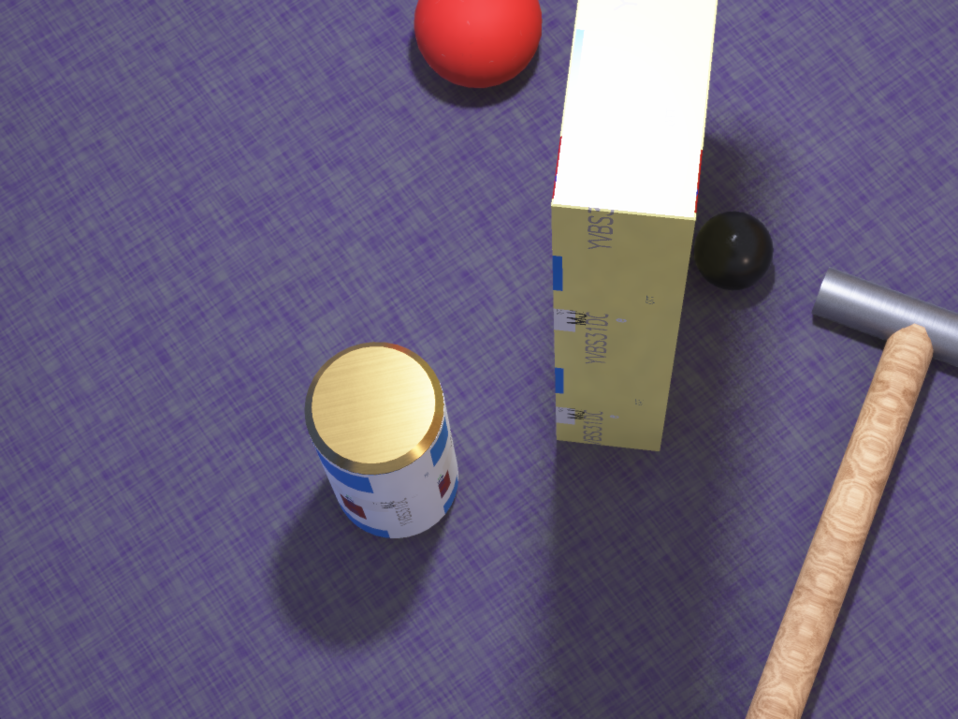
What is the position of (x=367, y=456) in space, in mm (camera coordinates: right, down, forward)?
(-52, 45, 813)

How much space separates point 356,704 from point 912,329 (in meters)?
0.35

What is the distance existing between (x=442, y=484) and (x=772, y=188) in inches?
10.38

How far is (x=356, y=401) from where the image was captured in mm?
823

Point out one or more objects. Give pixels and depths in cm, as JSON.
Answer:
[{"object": "box", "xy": [626, 212], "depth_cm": 67.0}]

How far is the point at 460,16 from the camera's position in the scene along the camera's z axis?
961 mm

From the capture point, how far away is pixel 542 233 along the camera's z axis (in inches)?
38.71

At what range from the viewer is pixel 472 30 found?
37.84 inches

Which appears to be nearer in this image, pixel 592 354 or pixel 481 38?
pixel 592 354

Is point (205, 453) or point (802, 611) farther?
point (205, 453)

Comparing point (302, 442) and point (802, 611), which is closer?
point (802, 611)

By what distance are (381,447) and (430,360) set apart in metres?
0.15

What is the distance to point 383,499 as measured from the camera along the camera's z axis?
0.85 metres

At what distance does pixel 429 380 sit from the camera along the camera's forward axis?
82.5 centimetres

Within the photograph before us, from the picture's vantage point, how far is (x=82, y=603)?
92.0 centimetres

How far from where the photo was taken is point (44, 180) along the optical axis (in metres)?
1.01

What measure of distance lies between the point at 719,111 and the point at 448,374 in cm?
22.1

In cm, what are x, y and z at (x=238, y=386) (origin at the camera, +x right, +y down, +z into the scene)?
(-13.2, 1.5, 95.9)
